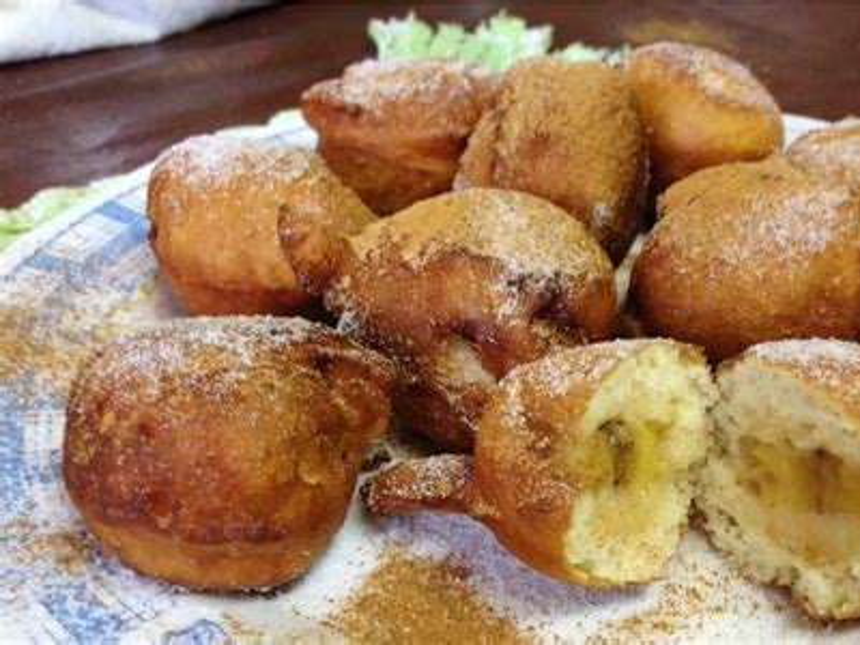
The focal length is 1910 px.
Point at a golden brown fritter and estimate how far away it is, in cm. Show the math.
Location: (577, 461)
Edges: (379, 512), (706, 418)
Size in pixels = sqrt((706 - 379)^2 + (512 - 418)^2) = 340 px
Physical size ≈ 6.0 cm
Distance = focal length * physical size / size in pixels = 1910 * 6.0 / 340 = 33.7 cm
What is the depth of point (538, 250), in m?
0.362
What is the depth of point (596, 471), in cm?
33.5
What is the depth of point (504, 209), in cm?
37.0
